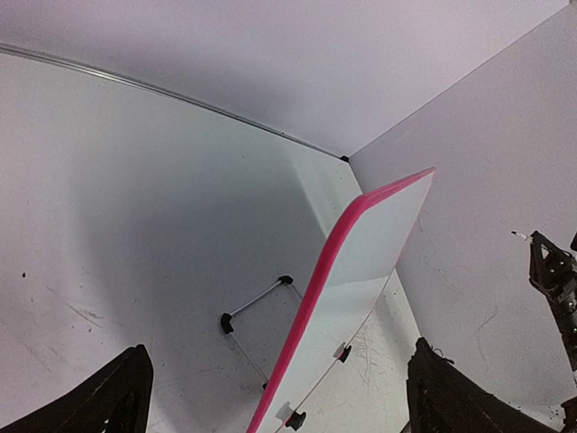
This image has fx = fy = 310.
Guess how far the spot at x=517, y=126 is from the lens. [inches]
24.7in
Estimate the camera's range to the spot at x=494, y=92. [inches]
26.4in
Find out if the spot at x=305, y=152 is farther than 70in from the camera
no
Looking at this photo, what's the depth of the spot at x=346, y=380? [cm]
45.3cm
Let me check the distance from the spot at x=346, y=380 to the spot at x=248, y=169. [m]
0.409m
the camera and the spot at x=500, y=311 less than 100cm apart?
yes
